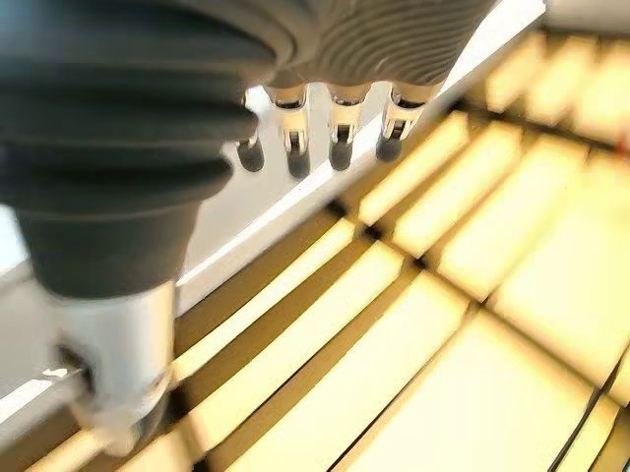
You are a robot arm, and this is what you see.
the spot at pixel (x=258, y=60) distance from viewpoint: 62 mm
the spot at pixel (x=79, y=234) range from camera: 98 mm
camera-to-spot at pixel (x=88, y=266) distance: 109 mm
